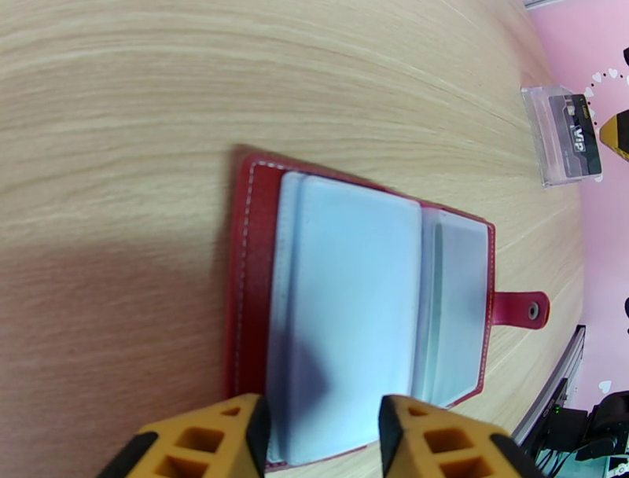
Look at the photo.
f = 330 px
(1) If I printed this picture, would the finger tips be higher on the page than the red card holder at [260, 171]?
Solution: nope
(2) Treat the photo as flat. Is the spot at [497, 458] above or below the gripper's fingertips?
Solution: below
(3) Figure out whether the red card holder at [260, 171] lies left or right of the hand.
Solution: left
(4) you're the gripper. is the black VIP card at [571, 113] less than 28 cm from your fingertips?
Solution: nope
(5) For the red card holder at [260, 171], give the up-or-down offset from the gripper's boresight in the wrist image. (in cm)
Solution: 6.0 cm up
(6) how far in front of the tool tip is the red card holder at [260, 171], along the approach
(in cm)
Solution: 3.6 cm
